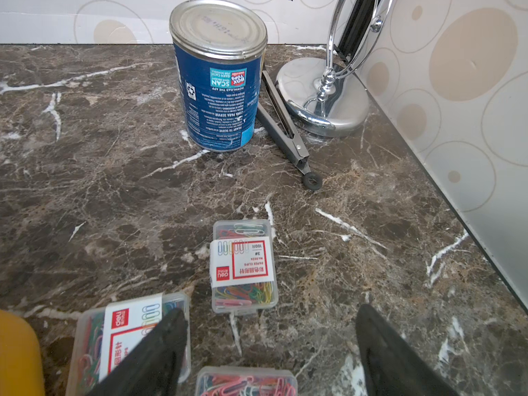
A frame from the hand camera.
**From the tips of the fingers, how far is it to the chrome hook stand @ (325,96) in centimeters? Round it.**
30 cm

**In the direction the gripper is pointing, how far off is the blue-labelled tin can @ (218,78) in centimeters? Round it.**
15 cm

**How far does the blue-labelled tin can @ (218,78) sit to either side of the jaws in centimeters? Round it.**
5 cm left

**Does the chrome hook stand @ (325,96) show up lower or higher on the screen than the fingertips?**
higher

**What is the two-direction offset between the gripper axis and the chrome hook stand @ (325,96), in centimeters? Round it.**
7 cm right, 5 cm up

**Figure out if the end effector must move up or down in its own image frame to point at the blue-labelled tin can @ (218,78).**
up

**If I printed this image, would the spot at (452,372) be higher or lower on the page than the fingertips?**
lower

